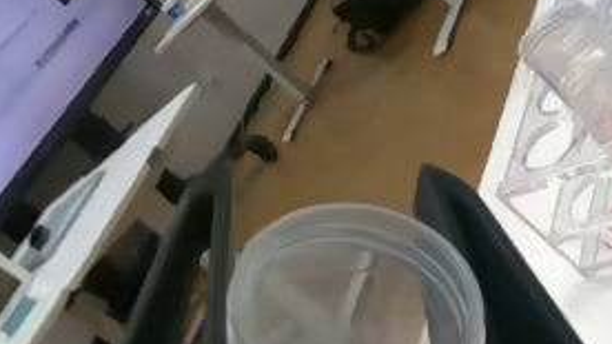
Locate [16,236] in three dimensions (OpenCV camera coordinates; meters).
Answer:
(-1.202, 0.267, 2.901)

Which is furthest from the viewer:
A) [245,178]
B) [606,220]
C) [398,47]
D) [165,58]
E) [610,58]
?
[165,58]

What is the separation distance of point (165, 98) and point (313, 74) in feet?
2.60

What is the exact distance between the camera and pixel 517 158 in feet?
1.14

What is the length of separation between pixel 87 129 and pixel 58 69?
0.949 feet

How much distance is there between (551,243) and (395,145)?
205.8 cm

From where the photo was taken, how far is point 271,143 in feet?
10.67

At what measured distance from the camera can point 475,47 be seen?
2419mm

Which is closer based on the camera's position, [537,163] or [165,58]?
[537,163]

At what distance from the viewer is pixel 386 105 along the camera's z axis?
106.25 inches

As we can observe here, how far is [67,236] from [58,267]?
0.16 meters

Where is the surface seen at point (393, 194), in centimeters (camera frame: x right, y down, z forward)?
(26.3, 7.0, 218.8)

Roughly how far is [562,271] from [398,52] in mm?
2629

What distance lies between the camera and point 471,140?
2.04m

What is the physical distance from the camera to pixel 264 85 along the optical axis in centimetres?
422.9

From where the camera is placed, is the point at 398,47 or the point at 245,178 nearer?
the point at 398,47

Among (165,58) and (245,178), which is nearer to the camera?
(245,178)

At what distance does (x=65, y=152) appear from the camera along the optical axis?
3194mm

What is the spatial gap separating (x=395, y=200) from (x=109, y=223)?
95.7 centimetres

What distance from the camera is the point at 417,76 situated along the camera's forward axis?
2648 mm

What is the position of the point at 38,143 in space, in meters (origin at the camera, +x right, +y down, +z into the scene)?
(-1.091, -0.117, 2.881)

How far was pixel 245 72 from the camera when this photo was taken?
164.02 inches

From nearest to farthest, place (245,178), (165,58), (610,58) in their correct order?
(610,58) < (245,178) < (165,58)
